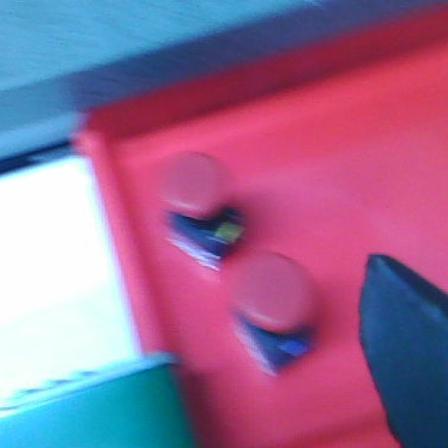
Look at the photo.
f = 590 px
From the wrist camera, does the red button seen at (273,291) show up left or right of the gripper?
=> Right
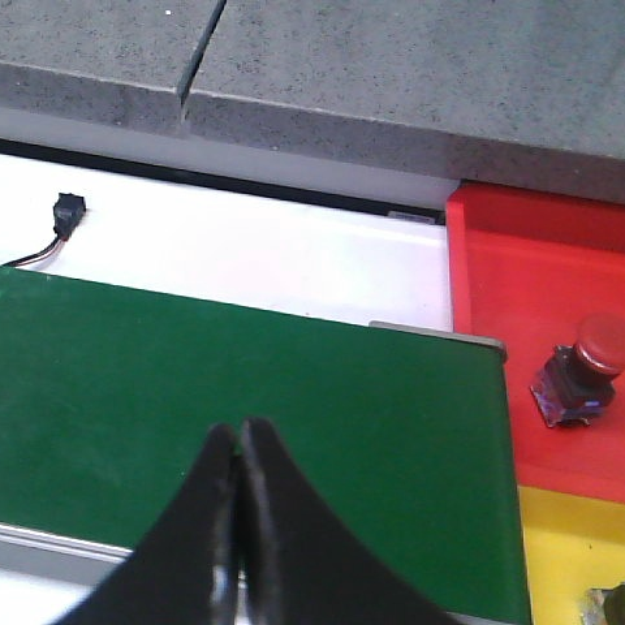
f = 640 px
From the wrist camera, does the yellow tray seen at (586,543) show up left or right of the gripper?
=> Right
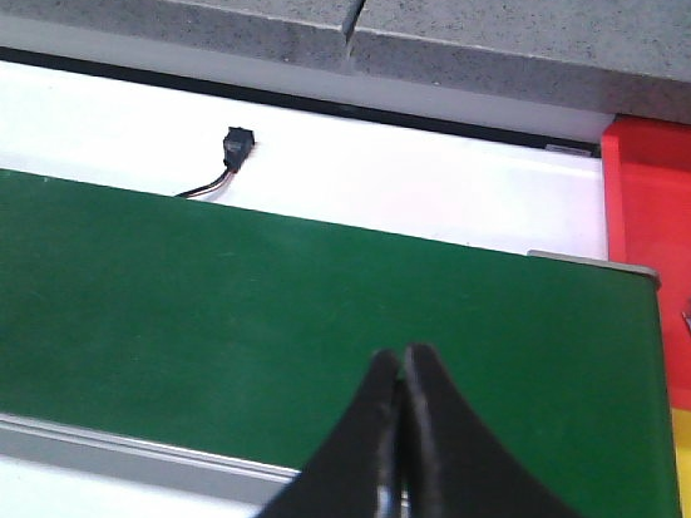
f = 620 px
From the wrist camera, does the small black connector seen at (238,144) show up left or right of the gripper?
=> Left
